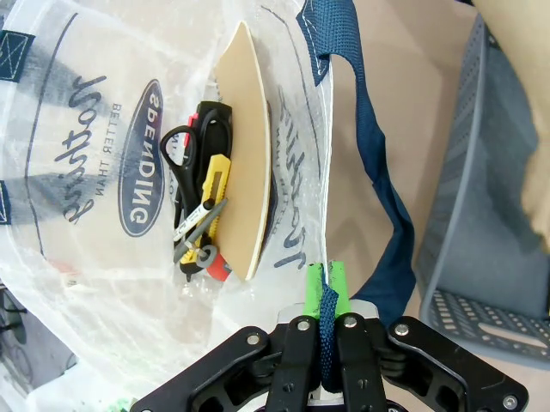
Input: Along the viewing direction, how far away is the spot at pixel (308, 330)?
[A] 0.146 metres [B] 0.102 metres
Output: [B]
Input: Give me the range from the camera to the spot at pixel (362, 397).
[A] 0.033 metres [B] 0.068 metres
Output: [B]
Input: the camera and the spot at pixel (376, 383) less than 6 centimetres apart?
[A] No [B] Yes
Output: [A]
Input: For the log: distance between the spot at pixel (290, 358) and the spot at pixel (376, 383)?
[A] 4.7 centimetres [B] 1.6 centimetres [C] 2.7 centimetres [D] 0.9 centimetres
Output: [C]
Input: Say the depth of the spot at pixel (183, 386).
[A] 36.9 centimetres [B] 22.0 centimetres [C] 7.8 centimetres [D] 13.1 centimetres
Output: [C]
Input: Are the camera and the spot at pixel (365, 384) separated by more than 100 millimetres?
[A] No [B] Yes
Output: [A]
